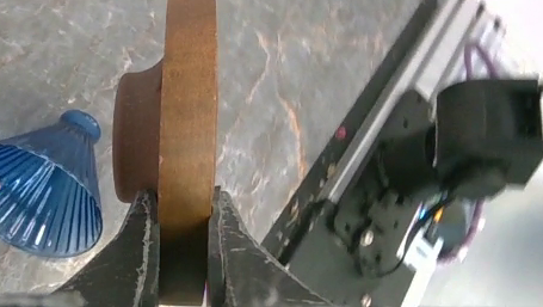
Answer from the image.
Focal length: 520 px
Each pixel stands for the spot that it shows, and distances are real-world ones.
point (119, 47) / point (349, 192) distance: 24 cm
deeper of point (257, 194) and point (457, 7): point (457, 7)
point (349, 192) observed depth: 49 cm
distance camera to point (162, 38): 43 cm
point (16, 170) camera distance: 33 cm
